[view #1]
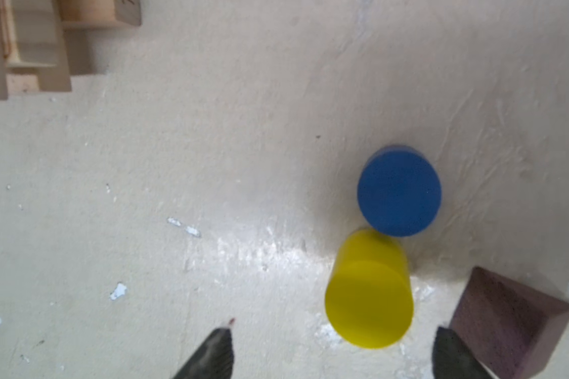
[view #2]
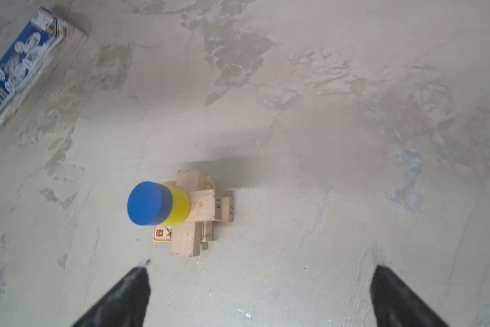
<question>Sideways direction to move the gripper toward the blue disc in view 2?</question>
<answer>left</answer>
